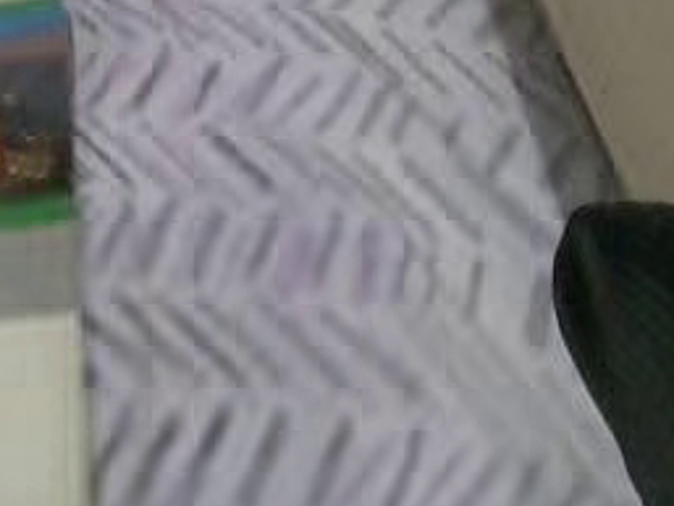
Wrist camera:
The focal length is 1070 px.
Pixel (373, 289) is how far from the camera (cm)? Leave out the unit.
31
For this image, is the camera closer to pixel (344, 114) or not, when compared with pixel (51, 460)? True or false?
False.
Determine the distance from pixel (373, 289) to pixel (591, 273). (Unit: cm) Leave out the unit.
21
